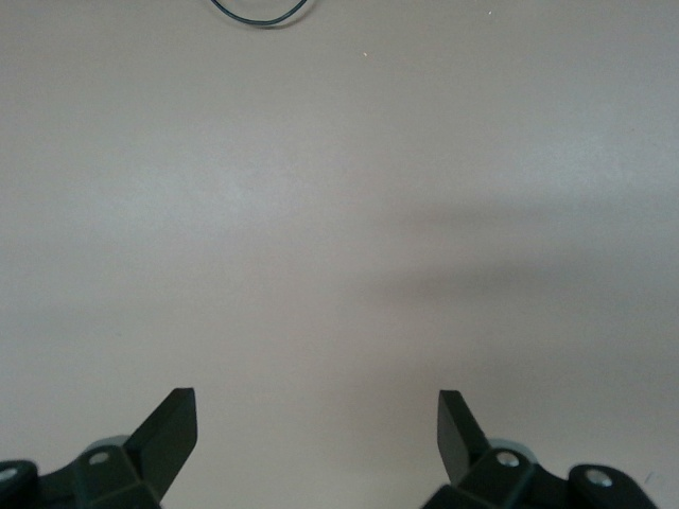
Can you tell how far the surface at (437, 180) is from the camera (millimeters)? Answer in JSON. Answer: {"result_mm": 538}
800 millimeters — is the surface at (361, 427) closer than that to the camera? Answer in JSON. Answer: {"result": true}
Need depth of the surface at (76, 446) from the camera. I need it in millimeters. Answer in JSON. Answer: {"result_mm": 655}
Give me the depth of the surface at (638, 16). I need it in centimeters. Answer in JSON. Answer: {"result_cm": 50.4}
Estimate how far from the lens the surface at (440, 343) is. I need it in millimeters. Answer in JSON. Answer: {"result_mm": 566}
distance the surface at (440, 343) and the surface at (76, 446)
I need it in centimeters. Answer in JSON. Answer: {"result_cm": 59.7}
